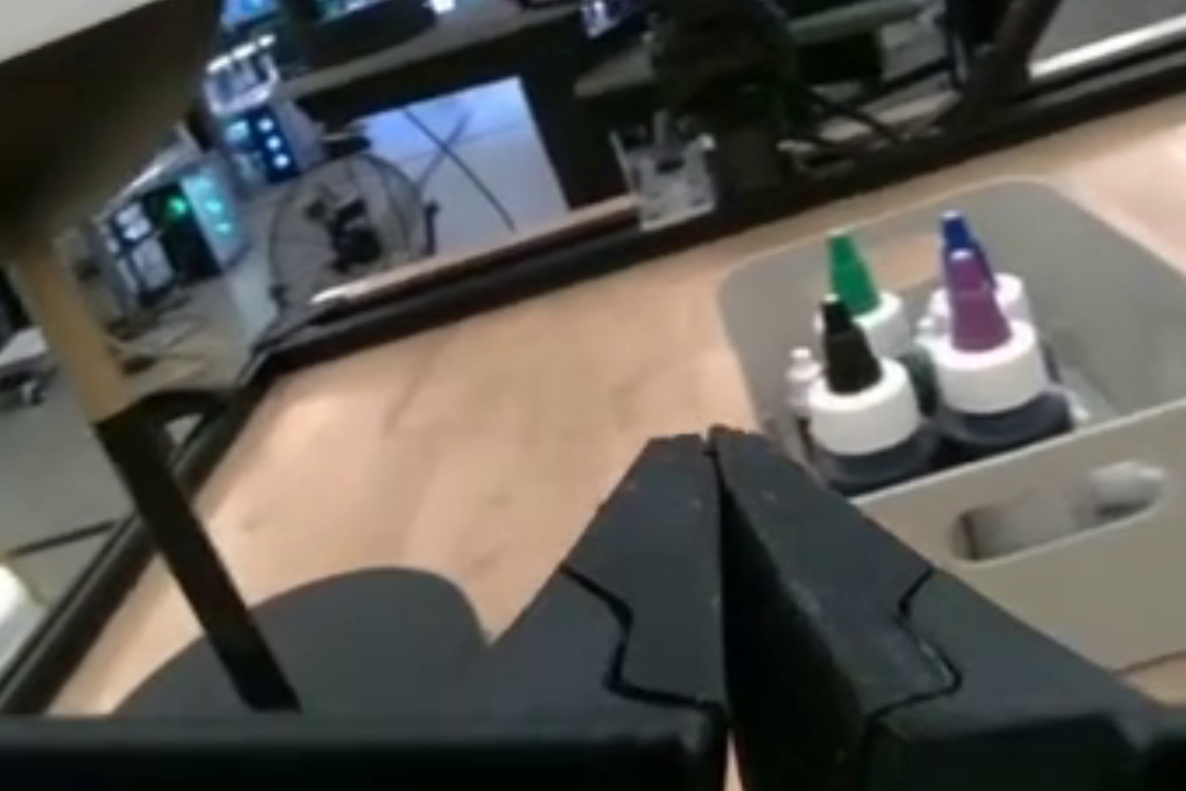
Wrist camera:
Before the grasp: does the small bottle near (x=872, y=432) fit within a 4 centimetres grip aperture? True or false? -> true
